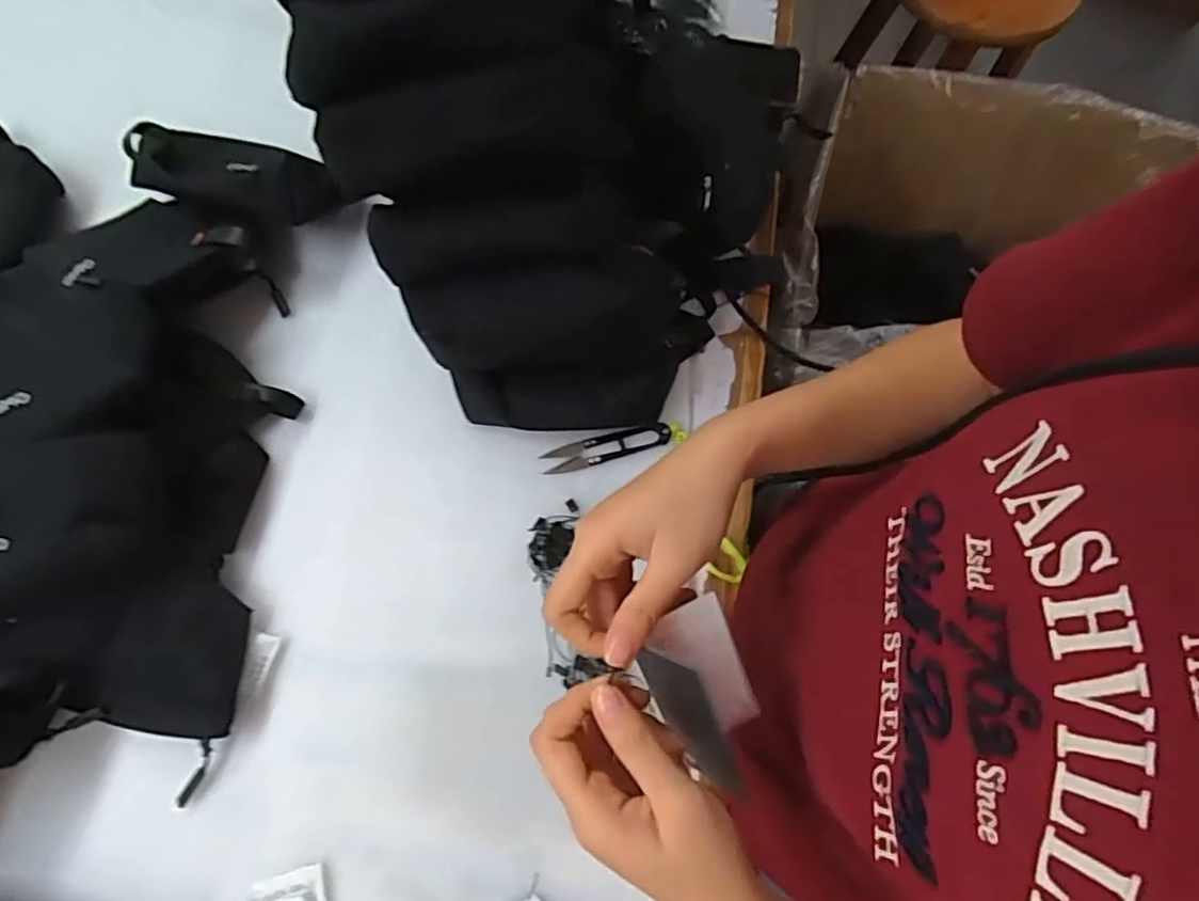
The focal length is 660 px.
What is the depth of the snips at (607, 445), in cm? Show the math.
Edge pixels: (544, 471), (674, 433)
Actual span: about 10.5 cm
Span in pixels = sqrt((674 - 544)^2 + (471 - 433)^2) = 135 px
Distance from the camera = focal length * actual span / span in pixels = 660 * 10.5 / 135 = 51.3 cm
